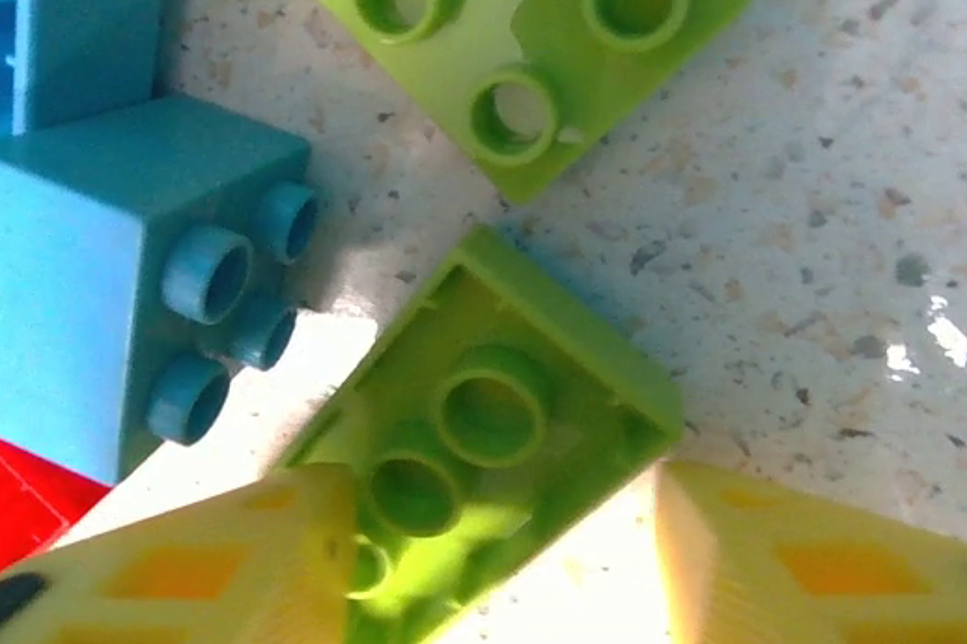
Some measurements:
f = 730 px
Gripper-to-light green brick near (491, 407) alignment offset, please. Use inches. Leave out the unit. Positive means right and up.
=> -0.1, +0.6
